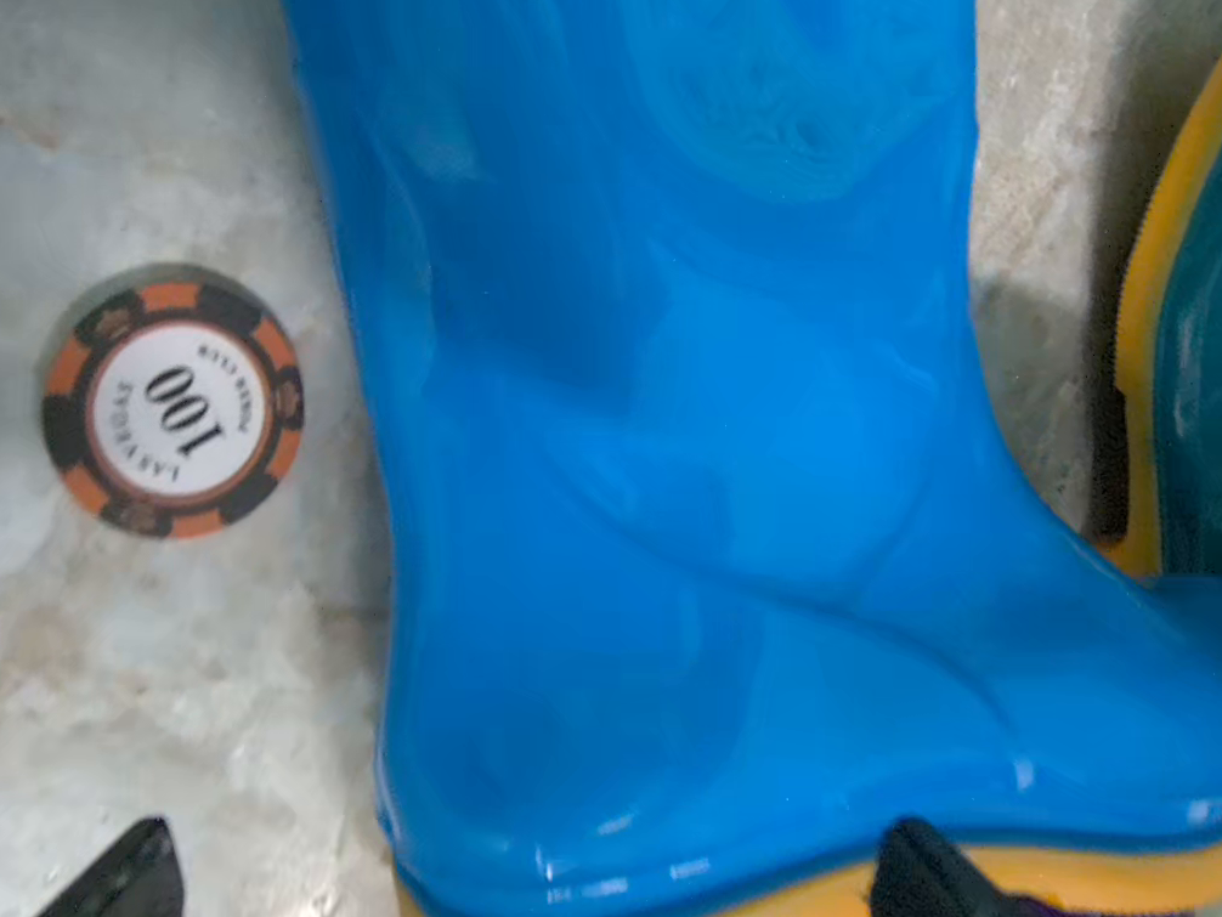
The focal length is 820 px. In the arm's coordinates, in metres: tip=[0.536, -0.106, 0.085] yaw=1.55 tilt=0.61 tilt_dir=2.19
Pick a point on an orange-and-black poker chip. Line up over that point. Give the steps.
Orange-and-black poker chip: at (174, 411)
Spot straight below the gripper: (414, 709)
Error right in the picture ≈ -0.028 m
Error up in the picture ≈ 0.041 m
Picture right, in the arm's axes = (cos(yaw), sin(yaw)) = (cos(1.55), sin(1.55)) = (0.021, 1.000)
Picture up, in the arm's axes = (-sin(yaw), cos(yaw)) = (-1.000, 0.021)
Move = error right × picture right + error up × picture up = -0.028 × (0.021, 1.000) + 0.041 × (-1.000, 0.021) = (-0.042, -0.027) m
New position = tip + move = (0.536, -0.106) + (-0.042, -0.027) = (0.494, -0.133) m
Distance to move = √((-0.042)² + (-0.027)²) = 0.050 m
Lined up already (within 0.02 m)? 0.050 ≥ 0.02, so no
